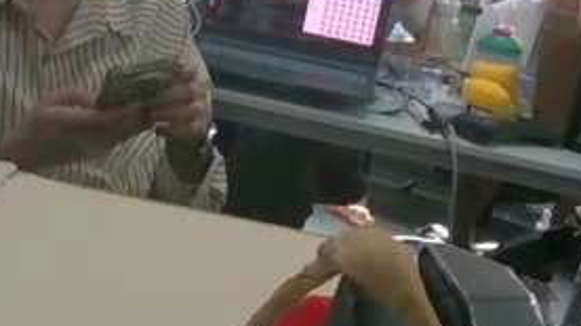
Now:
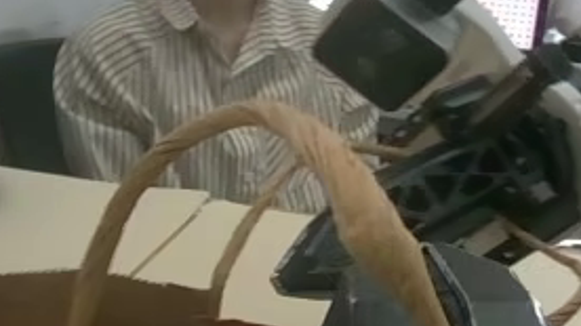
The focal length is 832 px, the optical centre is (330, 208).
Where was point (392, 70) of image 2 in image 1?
moved
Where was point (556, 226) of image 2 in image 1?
moved
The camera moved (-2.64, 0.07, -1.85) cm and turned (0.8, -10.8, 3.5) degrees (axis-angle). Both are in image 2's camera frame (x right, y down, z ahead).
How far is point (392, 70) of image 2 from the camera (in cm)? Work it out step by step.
Match in image 1: it moved, so can't triangulate
Estimated depth ≈ 29.2 cm
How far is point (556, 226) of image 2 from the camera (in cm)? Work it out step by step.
Match in image 1: it moved, so can't triangulate
Estimated depth ≈ 30.1 cm
